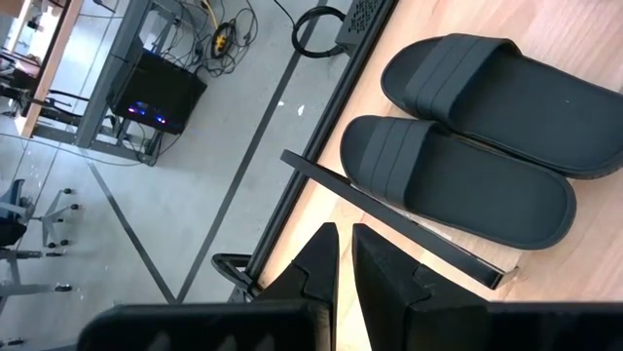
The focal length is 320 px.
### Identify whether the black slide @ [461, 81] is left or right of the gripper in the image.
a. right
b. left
a

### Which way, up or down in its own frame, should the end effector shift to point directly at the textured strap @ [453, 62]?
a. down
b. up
b

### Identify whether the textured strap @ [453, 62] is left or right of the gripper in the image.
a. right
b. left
a

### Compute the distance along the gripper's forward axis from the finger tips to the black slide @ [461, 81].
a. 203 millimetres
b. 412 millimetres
a

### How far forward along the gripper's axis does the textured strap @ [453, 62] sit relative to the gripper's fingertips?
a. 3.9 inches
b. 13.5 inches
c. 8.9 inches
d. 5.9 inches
c

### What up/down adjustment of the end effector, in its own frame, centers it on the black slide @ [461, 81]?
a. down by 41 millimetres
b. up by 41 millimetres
b

